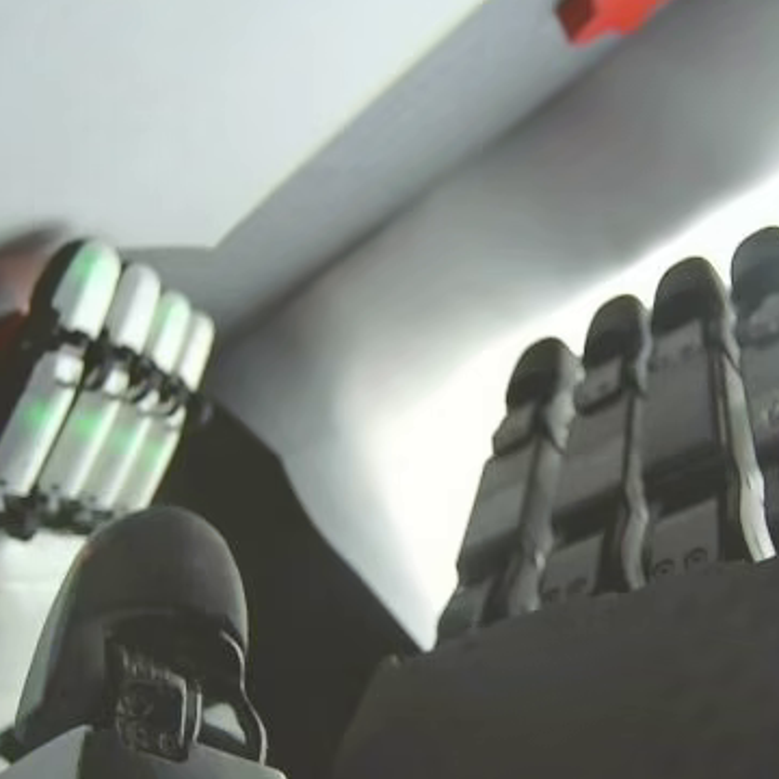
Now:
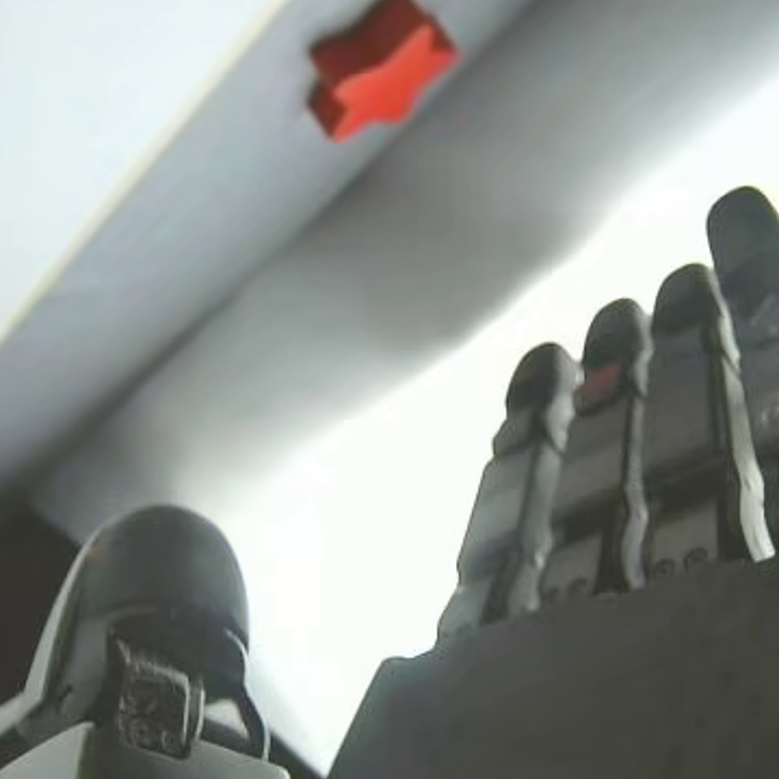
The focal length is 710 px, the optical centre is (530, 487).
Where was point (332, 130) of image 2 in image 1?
[573, 35]
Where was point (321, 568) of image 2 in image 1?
[465, 466]
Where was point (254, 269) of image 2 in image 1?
[448, 174]
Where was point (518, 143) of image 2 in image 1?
[725, 69]
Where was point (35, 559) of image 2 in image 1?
[201, 431]
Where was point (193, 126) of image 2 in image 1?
[471, 17]
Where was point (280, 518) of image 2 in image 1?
[434, 415]
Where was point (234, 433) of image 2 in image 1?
[404, 331]
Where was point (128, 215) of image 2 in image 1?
[390, 98]
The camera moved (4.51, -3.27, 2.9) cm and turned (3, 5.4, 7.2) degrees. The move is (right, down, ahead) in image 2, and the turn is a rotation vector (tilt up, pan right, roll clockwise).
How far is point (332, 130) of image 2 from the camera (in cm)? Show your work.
Same point in image 1: (573, 35)
Lens distortion: small
Corrected for the turn = (573, 35) rotated by (-3, -5.4, -7.2) degrees = (453, 87)
Disparity in x = 453 - 332 = 121 px
Pixels from centre = 453 - 530 = -77 px
Depth = (focal length * move right - pixels from centre * move ahead) / disparity = (710 * 4.51 - (-77) * 2.9) / 121 = (3202.1 - (-223.3)) / 121 = 3425.4 / 121 = 28.3 cm
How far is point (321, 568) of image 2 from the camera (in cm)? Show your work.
Same point in image 1: (465, 466)
Lens distortion: small
Corrected for the turn = (465, 466) rotated by (-3, -5.4, -7.2) degrees = (397, 516)
Disparity in x = 397 - 321 = 76 px
Pixels from centre = 397 - 530 = -133 px
Depth = (focal length * move right - pixels from centre * move ahead) / disparity = (710 * 4.51 - (-133) * 2.9) / 76 = (3202.1 - (-385.7)) / 76 = 3587.8 / 76 = 47.2 cm
